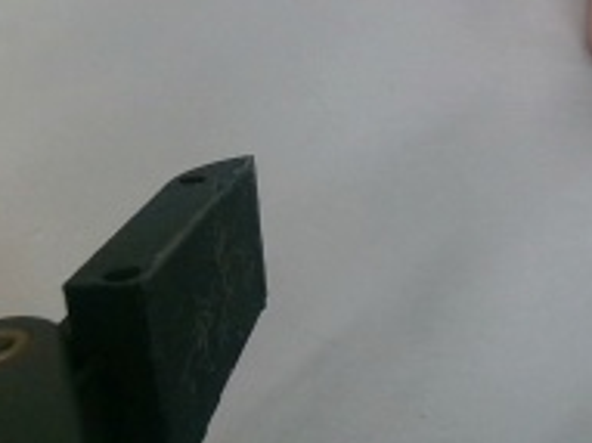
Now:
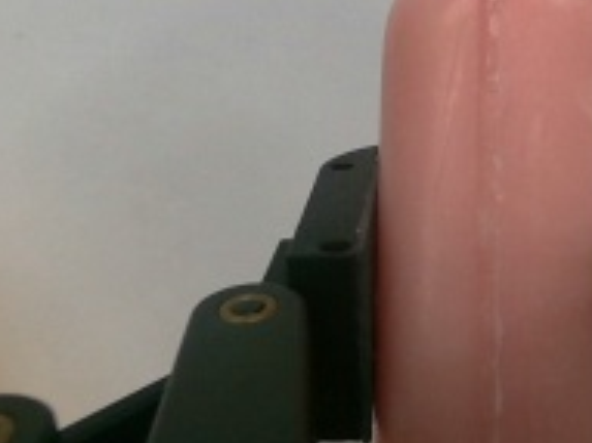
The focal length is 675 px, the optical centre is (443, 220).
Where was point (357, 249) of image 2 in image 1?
on the gripper
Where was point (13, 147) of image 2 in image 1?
out of view
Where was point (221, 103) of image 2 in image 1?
out of view
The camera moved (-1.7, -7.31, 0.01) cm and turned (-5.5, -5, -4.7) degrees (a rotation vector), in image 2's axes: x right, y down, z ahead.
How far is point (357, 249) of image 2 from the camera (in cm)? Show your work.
Same point in image 1: it moves with the camera, so can't triangulate
Estimated depth ≈ 8.0 cm
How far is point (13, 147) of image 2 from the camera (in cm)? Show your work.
Same point in image 1: out of view, so can't triangulate
Estimated depth ≈ 18.1 cm
